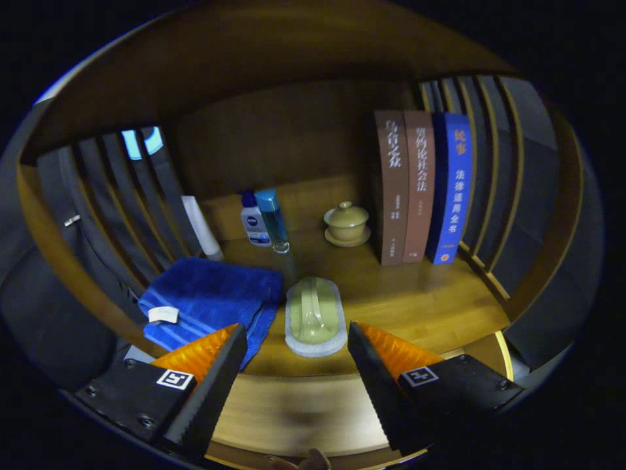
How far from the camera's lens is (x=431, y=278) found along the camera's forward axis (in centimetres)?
28.9

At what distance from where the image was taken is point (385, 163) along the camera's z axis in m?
0.240

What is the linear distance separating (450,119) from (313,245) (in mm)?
345

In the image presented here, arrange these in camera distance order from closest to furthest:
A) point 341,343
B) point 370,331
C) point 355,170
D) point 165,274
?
point 370,331
point 341,343
point 165,274
point 355,170

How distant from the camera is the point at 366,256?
364mm

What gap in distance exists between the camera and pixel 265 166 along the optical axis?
1.289 feet

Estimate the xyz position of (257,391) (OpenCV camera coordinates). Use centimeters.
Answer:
(-6.2, 21.1, 17.9)

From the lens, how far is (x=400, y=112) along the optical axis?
7.78 inches

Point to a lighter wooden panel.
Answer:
(293,411)

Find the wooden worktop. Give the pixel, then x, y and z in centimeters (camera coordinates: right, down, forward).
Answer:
[430, 306], at (16.2, 10.8, 24.4)

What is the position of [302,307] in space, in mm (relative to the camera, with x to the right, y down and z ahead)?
(-11, 94, 229)

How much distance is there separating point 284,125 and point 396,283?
1.194 ft

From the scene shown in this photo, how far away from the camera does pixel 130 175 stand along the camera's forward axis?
233 millimetres

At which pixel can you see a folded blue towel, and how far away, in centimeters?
(212, 300), 23.5 centimeters

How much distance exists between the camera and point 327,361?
8.04 inches

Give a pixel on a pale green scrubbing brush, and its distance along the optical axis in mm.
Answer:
[315, 317], 213 mm

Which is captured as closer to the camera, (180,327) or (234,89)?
(180,327)

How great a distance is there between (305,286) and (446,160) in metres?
0.256

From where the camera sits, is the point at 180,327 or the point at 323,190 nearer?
the point at 180,327

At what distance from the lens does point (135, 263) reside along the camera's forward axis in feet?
0.771

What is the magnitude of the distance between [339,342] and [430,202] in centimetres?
23.7

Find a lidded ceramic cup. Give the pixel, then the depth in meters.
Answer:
[346, 224], 0.361 meters
